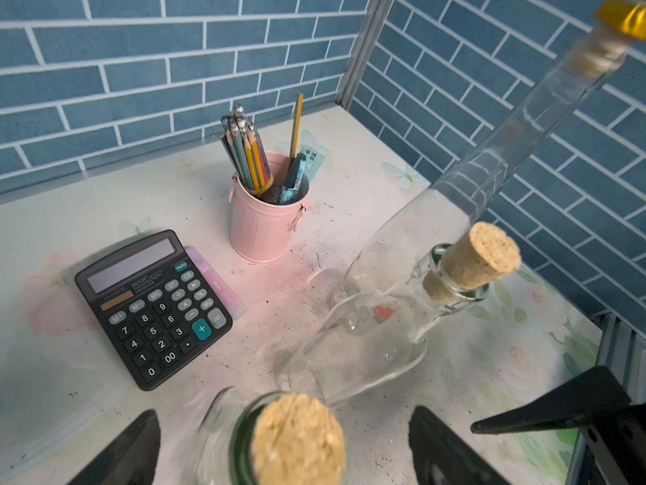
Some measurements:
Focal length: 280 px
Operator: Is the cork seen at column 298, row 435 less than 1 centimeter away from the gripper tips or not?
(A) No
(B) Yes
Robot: A
